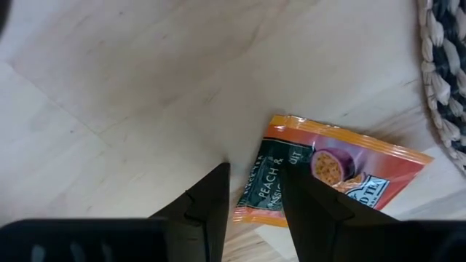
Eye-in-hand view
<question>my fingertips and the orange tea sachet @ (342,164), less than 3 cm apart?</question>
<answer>No.</answer>
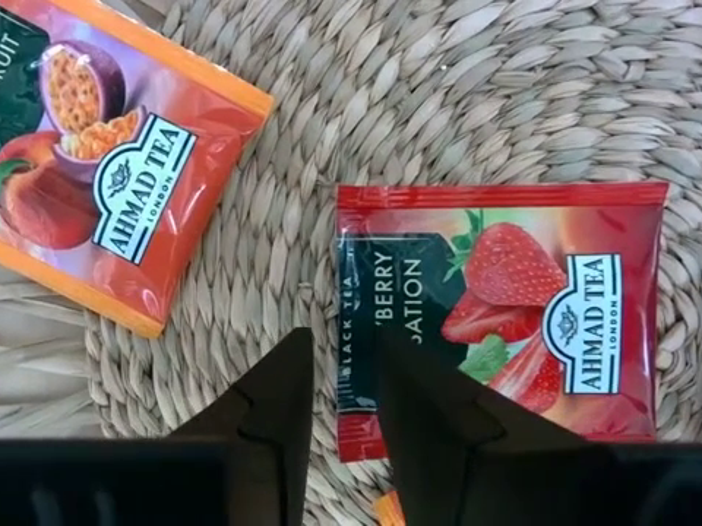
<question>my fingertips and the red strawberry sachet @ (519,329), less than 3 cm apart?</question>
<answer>No.</answer>
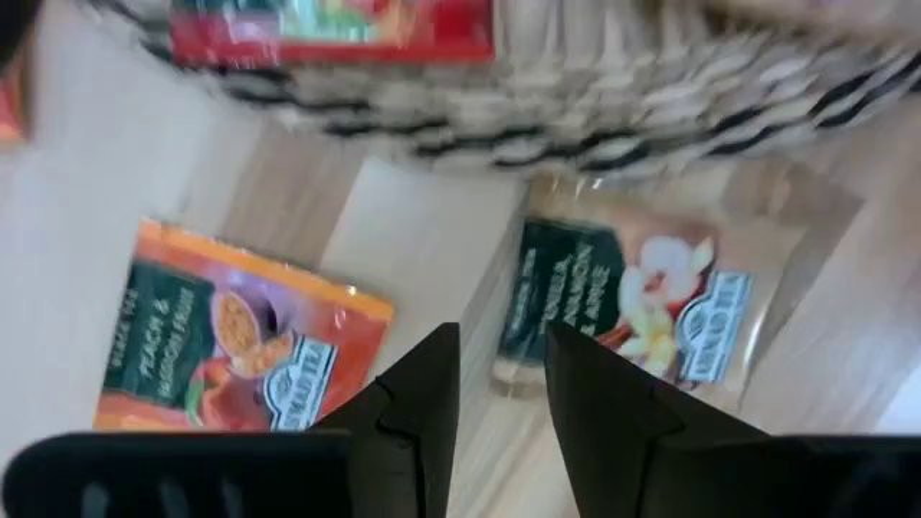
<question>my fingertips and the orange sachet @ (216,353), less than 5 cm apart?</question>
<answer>No.</answer>
